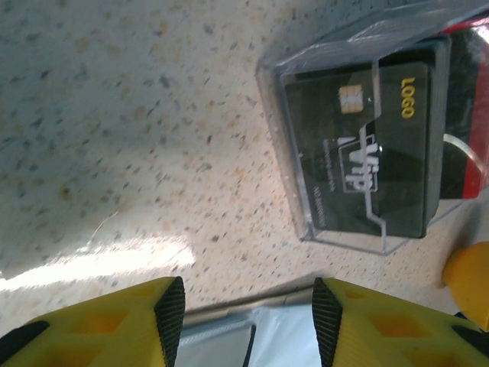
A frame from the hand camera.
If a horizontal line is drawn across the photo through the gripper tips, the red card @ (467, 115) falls above it.
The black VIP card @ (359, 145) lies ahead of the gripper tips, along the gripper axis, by 5.5 centimetres.
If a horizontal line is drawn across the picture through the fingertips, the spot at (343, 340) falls below it.
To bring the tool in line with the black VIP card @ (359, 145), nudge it right.
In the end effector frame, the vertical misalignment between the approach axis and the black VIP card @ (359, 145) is 2.9 centimetres up.
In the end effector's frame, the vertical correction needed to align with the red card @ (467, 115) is 4.0 centimetres up.
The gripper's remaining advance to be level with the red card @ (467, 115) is 6.4 centimetres.
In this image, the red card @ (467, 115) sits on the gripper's right.
